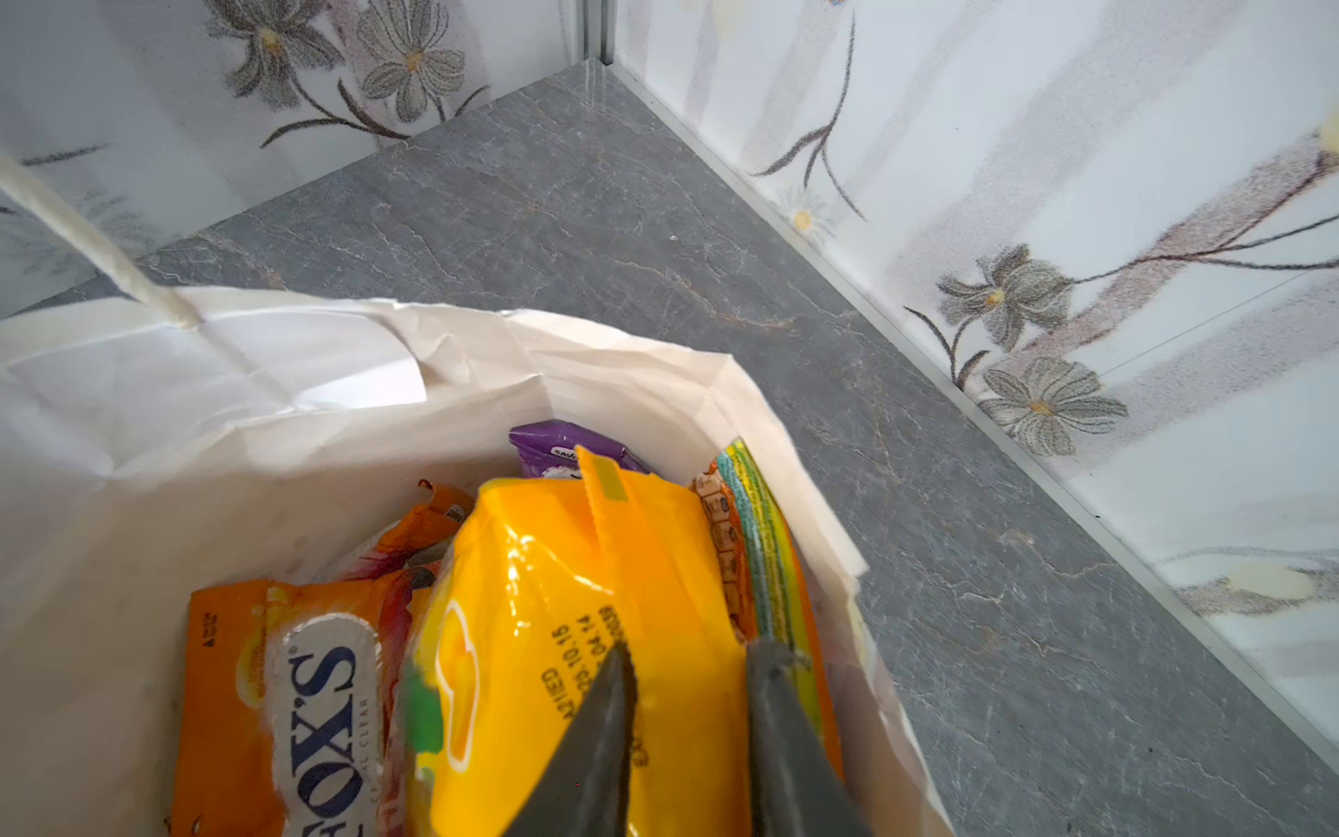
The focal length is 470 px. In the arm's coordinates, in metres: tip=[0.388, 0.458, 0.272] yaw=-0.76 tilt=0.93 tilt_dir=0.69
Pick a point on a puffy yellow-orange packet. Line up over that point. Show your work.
Puffy yellow-orange packet: at (566, 580)
Going straight down, the gripper lands at: (681, 672)
Offset right in the image ~ -0.024 m
Offset up in the image ~ 0.016 m
Image right, in the arm's axes = (cos(yaw), sin(yaw)) = (cos(-0.76), sin(-0.76)) = (0.725, -0.689)
Image up, in the arm's axes = (-sin(yaw), cos(yaw)) = (0.689, 0.725)
Move = offset right * image right + offset up * image up = -0.024 * (0.725, -0.689) + 0.016 * (0.689, 0.725) = (-0.006, 0.028) m
Target = tip + move = (0.388, 0.458) + (-0.006, 0.028) = (0.382, 0.486) m
Length of the move = sqrt((-0.006)**2 + 0.028**2) = 0.029 m
Lined up already (within 0.02 m)? 0.029 >= 0.02, so no
